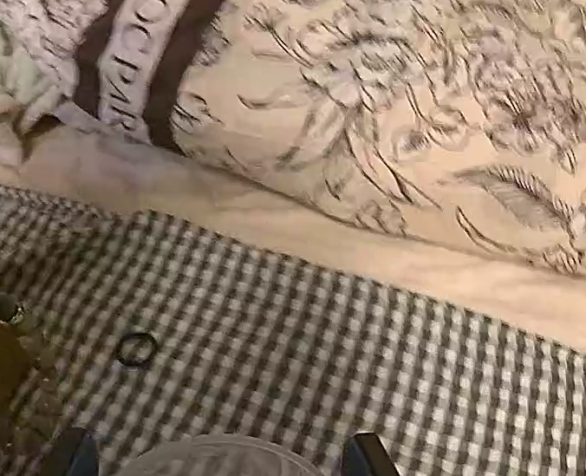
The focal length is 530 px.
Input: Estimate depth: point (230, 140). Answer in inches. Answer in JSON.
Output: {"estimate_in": 19.9}
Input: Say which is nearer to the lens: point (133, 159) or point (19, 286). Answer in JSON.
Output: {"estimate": "point (19, 286)"}
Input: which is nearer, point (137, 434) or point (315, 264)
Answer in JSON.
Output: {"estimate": "point (137, 434)"}
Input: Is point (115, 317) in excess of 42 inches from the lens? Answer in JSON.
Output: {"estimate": false}
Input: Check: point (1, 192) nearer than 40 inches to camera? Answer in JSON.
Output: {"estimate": true}
